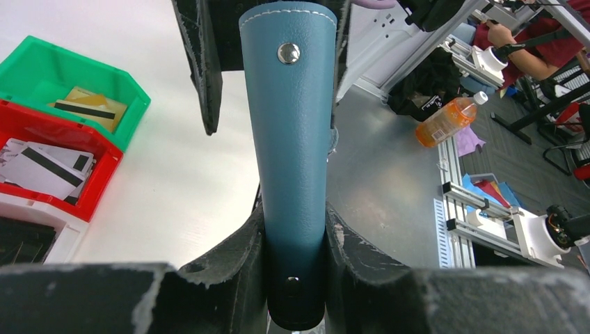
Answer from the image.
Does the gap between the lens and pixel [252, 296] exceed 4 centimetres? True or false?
True.
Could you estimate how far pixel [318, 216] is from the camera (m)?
About 0.104 metres.
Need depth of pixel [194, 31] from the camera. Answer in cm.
About 16.3 centimetres.
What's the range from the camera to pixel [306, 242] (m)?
About 0.102 metres.
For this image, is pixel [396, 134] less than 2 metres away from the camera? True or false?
True.
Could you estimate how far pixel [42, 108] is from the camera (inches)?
About 16.3 inches.
